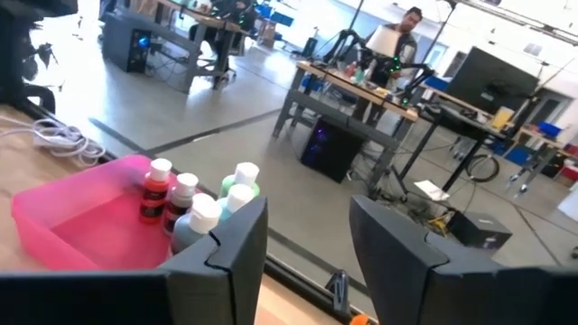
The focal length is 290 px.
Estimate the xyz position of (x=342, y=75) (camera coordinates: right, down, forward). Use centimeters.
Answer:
(54.6, -83.0, 289.7)

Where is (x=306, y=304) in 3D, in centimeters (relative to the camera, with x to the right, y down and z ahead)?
(2.8, 21.2, 42.7)

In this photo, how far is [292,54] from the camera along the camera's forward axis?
5398 millimetres

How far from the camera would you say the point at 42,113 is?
55.8 cm

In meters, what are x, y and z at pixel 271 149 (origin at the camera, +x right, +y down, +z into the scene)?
(-0.157, -0.100, 2.894)

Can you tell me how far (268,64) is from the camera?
18.255 ft

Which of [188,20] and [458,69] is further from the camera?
[188,20]

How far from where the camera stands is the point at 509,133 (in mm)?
2477

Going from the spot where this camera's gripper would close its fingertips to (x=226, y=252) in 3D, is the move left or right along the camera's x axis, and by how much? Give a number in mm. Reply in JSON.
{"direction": "left", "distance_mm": 24}

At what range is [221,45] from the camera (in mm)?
3534

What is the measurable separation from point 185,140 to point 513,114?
2744 mm

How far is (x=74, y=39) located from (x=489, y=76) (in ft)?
14.556

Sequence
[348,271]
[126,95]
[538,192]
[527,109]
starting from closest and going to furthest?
[348,271]
[527,109]
[126,95]
[538,192]

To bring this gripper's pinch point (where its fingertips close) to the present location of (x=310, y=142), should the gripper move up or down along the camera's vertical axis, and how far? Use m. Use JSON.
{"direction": "up", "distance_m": 0.182}

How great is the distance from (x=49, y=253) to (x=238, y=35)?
3847 mm

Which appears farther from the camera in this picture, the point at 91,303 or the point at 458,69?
the point at 458,69

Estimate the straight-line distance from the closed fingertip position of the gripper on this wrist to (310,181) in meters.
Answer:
2.526

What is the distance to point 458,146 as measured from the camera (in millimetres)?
4782

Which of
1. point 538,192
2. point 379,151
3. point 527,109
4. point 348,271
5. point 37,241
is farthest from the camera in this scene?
point 538,192

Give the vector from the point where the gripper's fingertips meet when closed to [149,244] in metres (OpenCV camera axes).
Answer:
(-0.206, 0.102, 0.305)

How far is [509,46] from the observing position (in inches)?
169.85

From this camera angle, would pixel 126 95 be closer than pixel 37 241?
No

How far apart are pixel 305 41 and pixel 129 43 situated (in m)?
3.020

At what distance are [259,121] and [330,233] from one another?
1756mm

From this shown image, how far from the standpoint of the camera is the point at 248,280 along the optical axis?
0.074 m

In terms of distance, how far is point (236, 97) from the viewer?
383.2 centimetres

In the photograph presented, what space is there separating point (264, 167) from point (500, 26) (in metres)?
4.255
